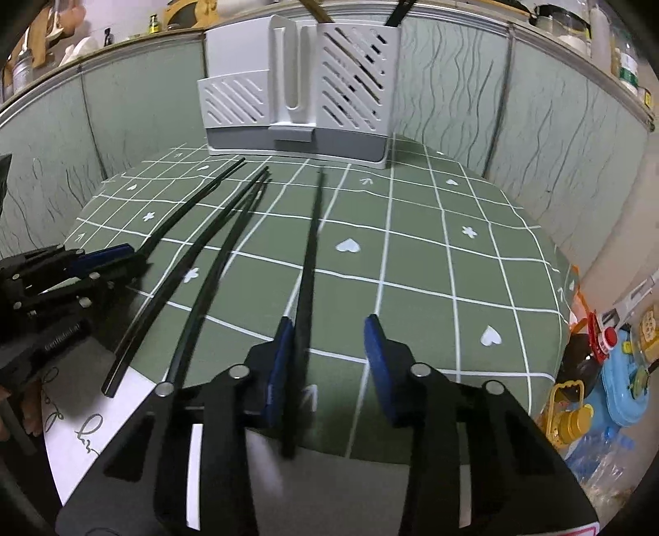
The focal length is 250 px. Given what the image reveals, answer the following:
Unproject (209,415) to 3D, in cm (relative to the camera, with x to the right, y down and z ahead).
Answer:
(-3.3, 4.3, 5.7)

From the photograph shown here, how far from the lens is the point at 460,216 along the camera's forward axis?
207 millimetres

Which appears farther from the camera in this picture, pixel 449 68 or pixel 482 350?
pixel 449 68

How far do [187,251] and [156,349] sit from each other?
0.078 metres

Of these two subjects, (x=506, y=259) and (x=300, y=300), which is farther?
(x=506, y=259)

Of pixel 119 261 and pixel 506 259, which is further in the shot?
pixel 506 259

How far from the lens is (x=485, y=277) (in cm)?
15.5

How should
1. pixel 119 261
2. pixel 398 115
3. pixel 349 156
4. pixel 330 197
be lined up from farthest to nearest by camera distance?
pixel 398 115, pixel 349 156, pixel 330 197, pixel 119 261

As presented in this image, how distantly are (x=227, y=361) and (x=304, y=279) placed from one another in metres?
0.066

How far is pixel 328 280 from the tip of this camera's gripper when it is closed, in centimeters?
3.4

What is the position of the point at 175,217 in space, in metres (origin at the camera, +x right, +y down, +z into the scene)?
(-0.137, -0.042, 0.196)

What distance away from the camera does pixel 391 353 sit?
0.090 metres

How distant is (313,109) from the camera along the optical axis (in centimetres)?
24.2

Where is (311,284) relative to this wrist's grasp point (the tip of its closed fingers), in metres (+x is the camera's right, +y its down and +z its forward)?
(-0.010, -0.024, 0.019)

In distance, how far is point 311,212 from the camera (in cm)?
19.9

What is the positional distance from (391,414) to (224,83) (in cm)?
33.7

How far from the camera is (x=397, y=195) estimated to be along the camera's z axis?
225 millimetres

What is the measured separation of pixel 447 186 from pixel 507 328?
17.9cm

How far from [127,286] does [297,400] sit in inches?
5.75

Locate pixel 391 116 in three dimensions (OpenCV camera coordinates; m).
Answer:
(0.067, -0.153, 0.225)

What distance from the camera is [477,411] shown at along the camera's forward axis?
6.1cm

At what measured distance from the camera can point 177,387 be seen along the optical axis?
0.066 meters

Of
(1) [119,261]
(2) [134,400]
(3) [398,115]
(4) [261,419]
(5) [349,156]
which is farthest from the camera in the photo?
(3) [398,115]

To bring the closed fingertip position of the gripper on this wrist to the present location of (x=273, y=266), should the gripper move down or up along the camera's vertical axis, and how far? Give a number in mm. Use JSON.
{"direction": "up", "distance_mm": 34}

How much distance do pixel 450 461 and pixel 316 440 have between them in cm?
6.6

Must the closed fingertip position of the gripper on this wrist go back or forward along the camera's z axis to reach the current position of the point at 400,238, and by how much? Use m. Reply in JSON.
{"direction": "forward", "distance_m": 0.051}

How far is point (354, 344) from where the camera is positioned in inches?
4.86
